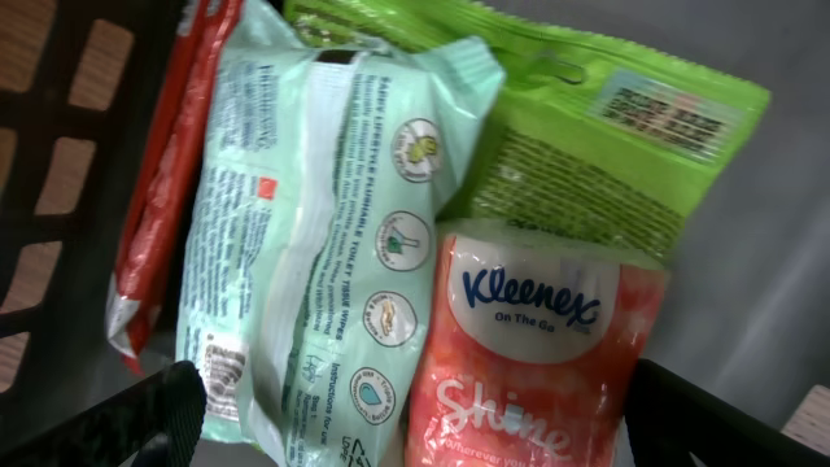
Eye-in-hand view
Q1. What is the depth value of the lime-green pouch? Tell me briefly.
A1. Estimated at 11.8 cm.

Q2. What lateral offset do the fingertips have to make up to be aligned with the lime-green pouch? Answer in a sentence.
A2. It comes to 5.8 cm right.

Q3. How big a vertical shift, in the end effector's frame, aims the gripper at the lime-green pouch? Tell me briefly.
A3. Approximately 4.7 cm up.

